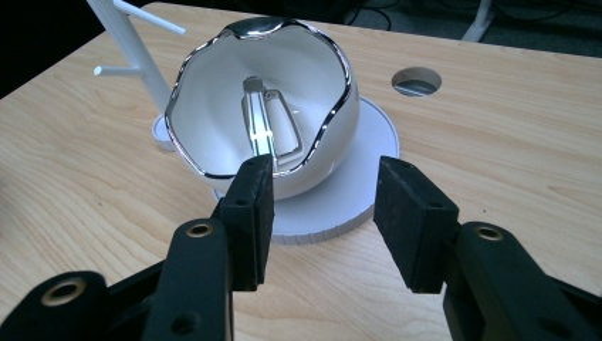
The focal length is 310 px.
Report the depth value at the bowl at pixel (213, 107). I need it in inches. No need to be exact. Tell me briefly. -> Measured from the camera, the bowl at pixel (213, 107) is 10 in away.
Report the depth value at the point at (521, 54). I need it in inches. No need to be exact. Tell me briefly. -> Measured from the camera, the point at (521, 54) is 13 in away.
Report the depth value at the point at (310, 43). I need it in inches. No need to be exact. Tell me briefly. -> Measured from the camera, the point at (310, 43) is 9 in away.
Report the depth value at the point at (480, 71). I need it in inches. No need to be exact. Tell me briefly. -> Measured from the camera, the point at (480, 71) is 12 in away.
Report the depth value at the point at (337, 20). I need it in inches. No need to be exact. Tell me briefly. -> Measured from the camera, the point at (337, 20) is 66 in away.
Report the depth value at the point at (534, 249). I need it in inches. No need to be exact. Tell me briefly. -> Measured from the camera, the point at (534, 249) is 8 in away.
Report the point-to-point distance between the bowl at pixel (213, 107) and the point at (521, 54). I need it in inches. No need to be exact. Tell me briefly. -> Straight-line distance, the bowl at pixel (213, 107) to the point at (521, 54): 13 in.
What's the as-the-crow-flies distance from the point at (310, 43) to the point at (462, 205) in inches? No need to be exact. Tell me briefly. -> Going straight from the point at (310, 43) to the point at (462, 205) covers 6 in.
